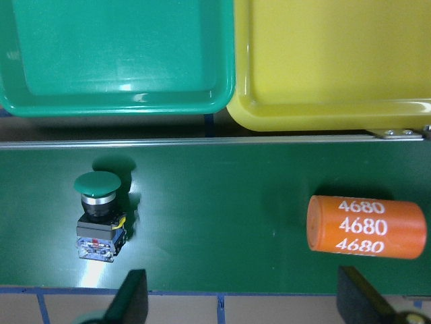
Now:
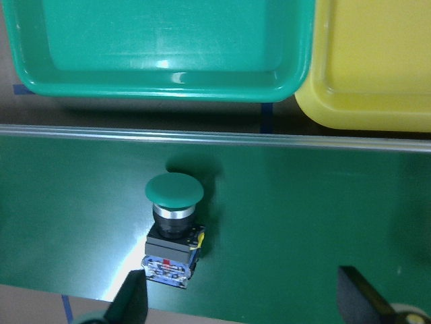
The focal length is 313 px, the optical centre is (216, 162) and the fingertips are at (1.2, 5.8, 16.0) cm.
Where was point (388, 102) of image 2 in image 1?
[296, 110]
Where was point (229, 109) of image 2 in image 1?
[179, 122]
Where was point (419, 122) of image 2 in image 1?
[316, 123]
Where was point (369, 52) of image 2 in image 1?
[281, 73]
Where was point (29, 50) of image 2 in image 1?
[9, 80]
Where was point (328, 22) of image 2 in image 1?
[249, 52]
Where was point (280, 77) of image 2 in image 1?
[214, 95]
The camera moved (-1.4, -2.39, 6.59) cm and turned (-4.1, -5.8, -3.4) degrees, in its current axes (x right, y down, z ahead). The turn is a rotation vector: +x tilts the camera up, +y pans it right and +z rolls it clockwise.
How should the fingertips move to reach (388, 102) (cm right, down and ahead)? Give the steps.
Match in image 1: (296, 110)
Lens distortion: small
With the camera's turn undone = (296, 110) rotated by (4.1, 5.8, 3.4) degrees = (336, 91)
Parallax in x = 336 - 388 = -52 px
Pixels from centre = 336 - 216 = 120 px
Depth = (focal length * move right - pixels from centre * move ahead) / parallax = (313 * (-1.4) - 120 * 6.59) / (-52) = (-438.2 - 790.8) / (-52) = -1229 / (-52) = 23.6 cm
Right of the camera = (x - centre x) * depth / focal length = (388 - 216) * 23.6 / 313 = 13.0 cm
Down from the camera = (y - centre y) * depth / focal length = (102 - 162) * 23.6 / 313 = -4.5 cm
Offset = (right, down, depth) - fingertips = (13.0, -4.5, 23.6) - (1.2, 5.8, 16.0) = (11.8, -10.3, 7.6) cm
Between the fingers? no
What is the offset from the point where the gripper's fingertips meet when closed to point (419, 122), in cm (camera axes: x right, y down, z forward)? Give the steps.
Match in image 1: (316, 123)
Lens distortion: small
With the camera's turn undone = (316, 123) rotated by (4.1, 5.8, 3.4) degrees = (357, 105)
Parallax in x = 357 - 419 = -62 px
Pixels from centre = 357 - 216 = 141 px
Depth = (focal length * move right - pixels from centre * move ahead) / parallax = (313 * (-1.4) - 141 * 6.59) / (-62) = (-438.2 - 929.19) / (-62) = -1367.39 / (-62) = 22.1 cm
Right of the camera = (x - centre x) * depth / focal length = (419 - 216) * 22.1 / 313 = 14.3 cm
Down from the camera = (y - centre y) * depth / focal length = (122 - 162) * 22.1 / 313 = -2.8 cm
Offset = (right, down, depth) - fingertips = (14.3, -2.8, 22.1) - (1.2, 5.8, 16.0) = (13.1, -8.6, 6.1) cm
Between the fingers? no
